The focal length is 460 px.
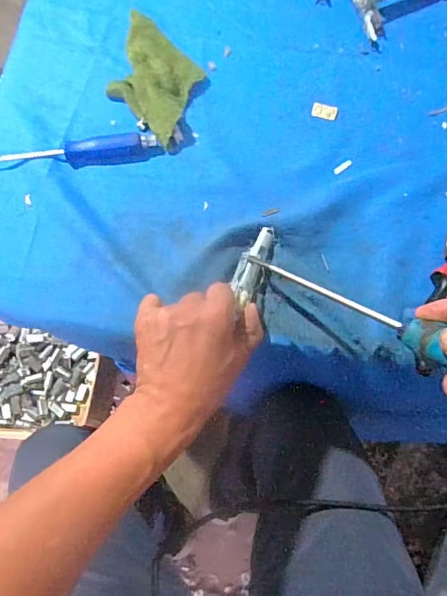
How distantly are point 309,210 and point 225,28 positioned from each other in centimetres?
26.2

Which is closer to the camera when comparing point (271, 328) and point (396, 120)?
point (271, 328)

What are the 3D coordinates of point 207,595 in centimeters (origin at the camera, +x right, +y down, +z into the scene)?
(-3.0, 56.4, 86.2)

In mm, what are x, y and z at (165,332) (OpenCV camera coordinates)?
(-44, 27, 350)

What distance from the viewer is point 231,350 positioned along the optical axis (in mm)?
363

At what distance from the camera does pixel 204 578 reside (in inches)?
34.56

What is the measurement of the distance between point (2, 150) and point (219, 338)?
0.999 ft

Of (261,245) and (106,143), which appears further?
(106,143)

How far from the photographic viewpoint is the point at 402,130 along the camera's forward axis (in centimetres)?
50.6

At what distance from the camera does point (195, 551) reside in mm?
897

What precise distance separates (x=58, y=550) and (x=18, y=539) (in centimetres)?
2.3

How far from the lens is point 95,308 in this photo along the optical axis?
1.371 ft

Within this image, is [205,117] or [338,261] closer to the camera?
[338,261]

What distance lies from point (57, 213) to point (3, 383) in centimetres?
66.8

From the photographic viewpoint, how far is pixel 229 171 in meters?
0.474

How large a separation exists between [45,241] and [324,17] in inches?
16.51

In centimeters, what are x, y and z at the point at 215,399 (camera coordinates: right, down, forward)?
(-0.6, 7.8, 35.5)

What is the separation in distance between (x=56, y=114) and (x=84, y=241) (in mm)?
161

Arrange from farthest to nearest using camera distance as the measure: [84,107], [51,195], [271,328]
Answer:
[84,107] → [51,195] → [271,328]

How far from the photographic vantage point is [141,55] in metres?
0.502

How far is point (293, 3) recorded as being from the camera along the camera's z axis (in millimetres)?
574

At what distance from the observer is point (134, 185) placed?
1.528 ft

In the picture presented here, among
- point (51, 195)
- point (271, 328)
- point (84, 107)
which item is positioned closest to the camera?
point (271, 328)
